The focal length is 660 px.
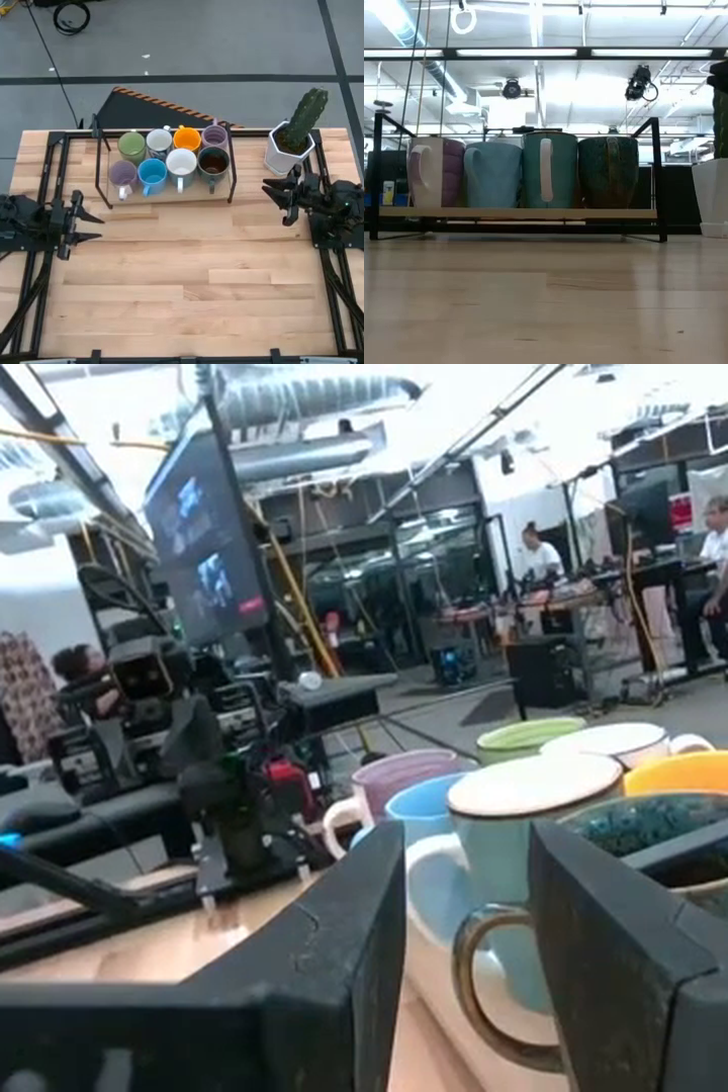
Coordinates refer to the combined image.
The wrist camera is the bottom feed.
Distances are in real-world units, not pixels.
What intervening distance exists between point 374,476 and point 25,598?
277.7cm

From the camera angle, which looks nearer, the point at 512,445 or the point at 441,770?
the point at 441,770

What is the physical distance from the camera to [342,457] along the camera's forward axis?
5.25 meters

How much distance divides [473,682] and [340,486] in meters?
1.91

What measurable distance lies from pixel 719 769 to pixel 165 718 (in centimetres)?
47.1

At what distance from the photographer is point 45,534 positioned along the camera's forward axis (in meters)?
4.96

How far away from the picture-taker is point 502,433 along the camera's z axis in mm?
5152

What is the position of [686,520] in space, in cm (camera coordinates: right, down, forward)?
(232.9, -149.7, 459.2)

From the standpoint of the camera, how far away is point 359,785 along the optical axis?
515 millimetres

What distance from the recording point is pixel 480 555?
5.20m

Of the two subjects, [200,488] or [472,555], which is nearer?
[200,488]

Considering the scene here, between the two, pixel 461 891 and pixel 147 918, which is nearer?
pixel 461 891

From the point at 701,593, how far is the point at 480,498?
1.87 metres

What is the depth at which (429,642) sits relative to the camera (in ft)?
17.06

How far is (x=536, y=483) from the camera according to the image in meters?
5.13

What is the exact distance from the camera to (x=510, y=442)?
202.72 inches

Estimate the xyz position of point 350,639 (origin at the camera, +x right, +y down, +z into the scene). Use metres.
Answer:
(-0.094, -0.694, 5.246)
